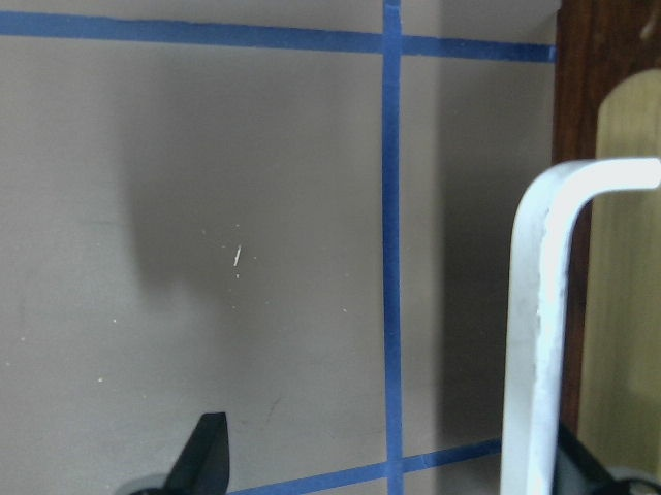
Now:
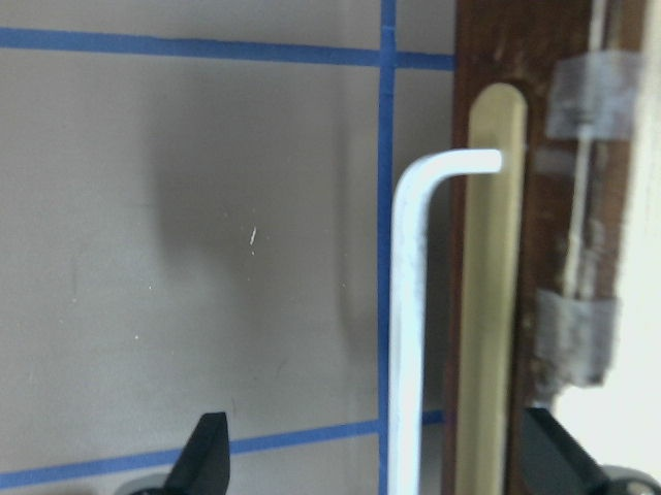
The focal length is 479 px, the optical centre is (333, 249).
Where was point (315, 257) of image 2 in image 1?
[311, 278]
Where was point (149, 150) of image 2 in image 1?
[108, 156]
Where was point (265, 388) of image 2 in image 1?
[256, 432]
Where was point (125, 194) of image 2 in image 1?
[81, 210]
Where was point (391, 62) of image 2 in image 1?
[397, 48]
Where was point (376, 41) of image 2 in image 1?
[378, 23]
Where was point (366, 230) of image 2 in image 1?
[370, 245]
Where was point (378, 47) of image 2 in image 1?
[381, 31]
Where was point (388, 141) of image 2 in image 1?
[395, 141]
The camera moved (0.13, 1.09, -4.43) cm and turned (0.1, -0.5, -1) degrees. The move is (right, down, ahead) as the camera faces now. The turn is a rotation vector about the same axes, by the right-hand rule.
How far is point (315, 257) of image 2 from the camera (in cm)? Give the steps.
In image 1: (311, 278)
Lens distortion: small
Without the rotation = (311, 278) rotated by (-0.1, 0.5, 1) degrees = (315, 278)
Parallax in y = 278 - 257 = 21 px
Pixels from centre = 278 - 249 = 29 px
Depth = (focal length * move down - pixels from centre * move ahead) / parallax = (479 * 1.09 - 29 * (-4.43)) / 21 = (522.11 - (-128.47)) / 21 = 650.58 / 21 = 31.0 cm
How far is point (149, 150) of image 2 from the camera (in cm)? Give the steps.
In image 1: (108, 156)
Lens distortion: small
Without the rotation = (108, 156) rotated by (-0.1, 0.5, 1) degrees = (115, 153)
Parallax in x = 115 - 149 = -34 px
Pixels from centre = 115 - 333 = -218 px
Depth = (focal length * move right - pixels from centre * move ahead) / parallax = (479 * 0.13 - (-218) * (-4.43)) / (-34) = (62.27 - 965.74) / (-34) = -903.47 / (-34) = 26.6 cm
